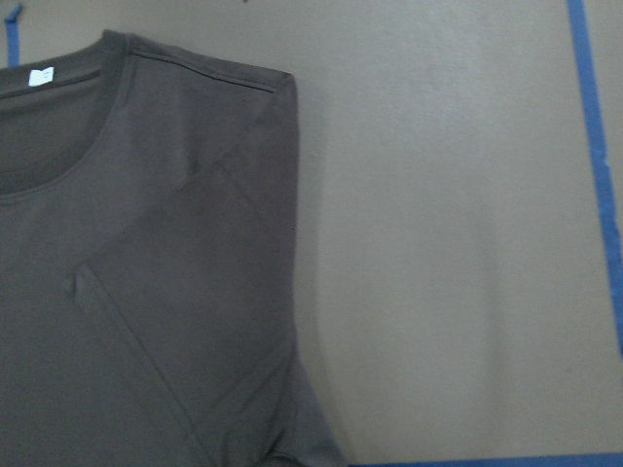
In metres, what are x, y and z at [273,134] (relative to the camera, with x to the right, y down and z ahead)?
(-0.027, -0.067, 0.308)

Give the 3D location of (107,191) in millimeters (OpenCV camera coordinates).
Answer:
(-147, -29, 322)

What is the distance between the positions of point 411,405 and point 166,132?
24.5cm

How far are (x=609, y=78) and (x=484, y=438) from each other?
234mm

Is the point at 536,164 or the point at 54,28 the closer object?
the point at 536,164

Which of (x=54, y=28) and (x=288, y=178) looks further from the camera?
(x=54, y=28)

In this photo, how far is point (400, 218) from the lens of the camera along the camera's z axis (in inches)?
11.37

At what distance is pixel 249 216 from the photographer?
0.304 meters

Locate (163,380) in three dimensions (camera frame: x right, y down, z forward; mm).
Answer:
(-98, 98, 296)

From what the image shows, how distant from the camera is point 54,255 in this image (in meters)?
0.323

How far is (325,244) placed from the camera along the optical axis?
294 mm

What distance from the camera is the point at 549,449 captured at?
259 millimetres

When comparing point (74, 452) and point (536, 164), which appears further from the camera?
point (74, 452)

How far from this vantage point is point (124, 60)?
0.332 metres

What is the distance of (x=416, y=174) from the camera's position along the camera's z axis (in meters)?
0.291

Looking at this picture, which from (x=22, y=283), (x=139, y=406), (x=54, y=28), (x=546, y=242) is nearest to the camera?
(x=546, y=242)

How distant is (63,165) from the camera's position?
33.0cm

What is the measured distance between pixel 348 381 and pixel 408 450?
0.174 ft

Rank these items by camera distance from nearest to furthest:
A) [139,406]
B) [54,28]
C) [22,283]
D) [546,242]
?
[546,242]
[139,406]
[22,283]
[54,28]

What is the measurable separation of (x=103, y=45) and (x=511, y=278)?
330mm

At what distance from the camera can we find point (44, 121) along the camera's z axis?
338mm

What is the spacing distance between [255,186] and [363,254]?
3.40 inches

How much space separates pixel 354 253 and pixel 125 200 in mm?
167
